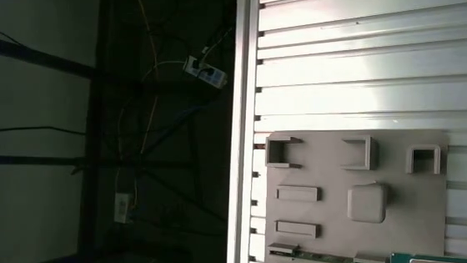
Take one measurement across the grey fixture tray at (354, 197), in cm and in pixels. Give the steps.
Actual span ≈ 17.3 cm
Opposite edges: (267, 215), (444, 215)
Span in pixels = 444 − 267 = 177 px
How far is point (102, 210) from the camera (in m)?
1.534
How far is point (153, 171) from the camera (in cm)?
144.0
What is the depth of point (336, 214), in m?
0.335
